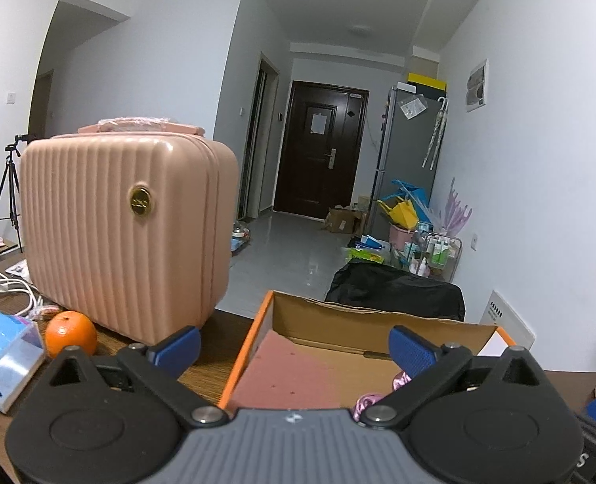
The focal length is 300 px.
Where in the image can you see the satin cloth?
(370, 401)

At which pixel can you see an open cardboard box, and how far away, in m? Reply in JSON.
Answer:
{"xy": [376, 321], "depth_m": 0.353}

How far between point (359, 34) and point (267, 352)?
4.056 m

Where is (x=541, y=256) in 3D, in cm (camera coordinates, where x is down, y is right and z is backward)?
(4.3, 91.1, -83.4)

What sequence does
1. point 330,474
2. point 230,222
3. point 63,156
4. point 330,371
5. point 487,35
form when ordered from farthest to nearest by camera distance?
point 487,35 > point 230,222 > point 63,156 > point 330,371 > point 330,474

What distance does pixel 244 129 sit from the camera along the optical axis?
3.017 m

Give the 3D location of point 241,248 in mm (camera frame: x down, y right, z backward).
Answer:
(58, -544, -2852)

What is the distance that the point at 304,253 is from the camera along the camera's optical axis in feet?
9.915

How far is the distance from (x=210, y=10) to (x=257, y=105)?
1.426 meters

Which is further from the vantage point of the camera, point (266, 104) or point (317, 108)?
point (317, 108)

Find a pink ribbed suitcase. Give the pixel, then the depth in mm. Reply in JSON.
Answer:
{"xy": [127, 236], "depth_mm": 252}

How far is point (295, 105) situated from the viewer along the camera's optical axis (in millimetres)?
4255

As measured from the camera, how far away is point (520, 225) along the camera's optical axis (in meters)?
1.020

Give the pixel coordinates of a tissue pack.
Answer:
[4, 359]

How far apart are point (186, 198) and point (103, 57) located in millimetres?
3564

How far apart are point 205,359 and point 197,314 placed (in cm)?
5.5

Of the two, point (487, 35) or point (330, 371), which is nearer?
point (330, 371)

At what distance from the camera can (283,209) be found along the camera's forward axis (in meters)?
4.736

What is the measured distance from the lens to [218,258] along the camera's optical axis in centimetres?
34.3

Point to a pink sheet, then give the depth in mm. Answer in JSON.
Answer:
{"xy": [289, 375], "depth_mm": 190}

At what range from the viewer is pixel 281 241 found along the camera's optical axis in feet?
10.818

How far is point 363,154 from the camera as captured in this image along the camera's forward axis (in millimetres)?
4283
